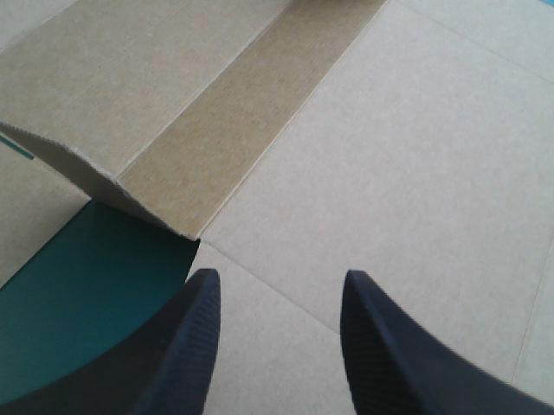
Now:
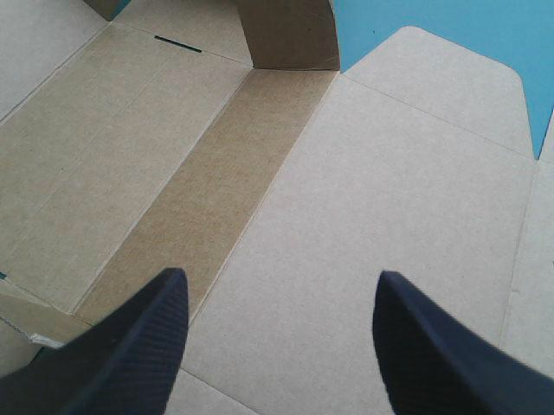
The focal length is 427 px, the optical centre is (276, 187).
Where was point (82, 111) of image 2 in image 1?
[123, 19]
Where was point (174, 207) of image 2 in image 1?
[211, 110]
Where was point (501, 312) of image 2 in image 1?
[553, 232]
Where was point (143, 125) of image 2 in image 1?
[183, 36]
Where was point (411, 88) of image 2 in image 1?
[465, 22]
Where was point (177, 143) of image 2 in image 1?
[218, 54]
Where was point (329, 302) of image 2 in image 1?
[368, 207]
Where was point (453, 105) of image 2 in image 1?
[508, 40]
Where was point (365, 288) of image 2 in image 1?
[407, 198]
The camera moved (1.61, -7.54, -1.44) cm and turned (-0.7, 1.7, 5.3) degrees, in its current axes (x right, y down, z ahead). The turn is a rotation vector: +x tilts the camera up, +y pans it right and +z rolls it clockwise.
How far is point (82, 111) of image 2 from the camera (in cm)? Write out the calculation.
Same point in image 1: (123, 19)
Lens distortion: small
Corrected for the turn = (123, 19) rotated by (0.7, -1.7, -5.3) degrees = (92, 27)
Parallax in y = 27 - 111 = -84 px
Pixels from centre = 27 - 187 = -160 px
Depth = (focal length * move down - pixels from centre * move ahead) / parallax = (427 * (-7.54) - (-160) * (-1.44)) / (-84) = (-3219.58 - 230.4) / (-84) = -3449.98 / (-84) = 41.1 cm
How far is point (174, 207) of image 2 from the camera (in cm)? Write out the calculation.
Same point in image 1: (211, 110)
Lens distortion: small
Corrected for the turn = (211, 110) rotated by (0.7, -1.7, -5.3) degrees = (191, 111)
Parallax in y = 111 - 207 = -96 px
Pixels from centre = 111 - 187 = -76 px
Depth = (focal length * move down - pixels from centre * move ahead) / parallax = (427 * (-7.54) - (-76) * (-1.44)) / (-96) = (-3219.58 - 109.44) / (-96) = -3329.02 / (-96) = 34.7 cm
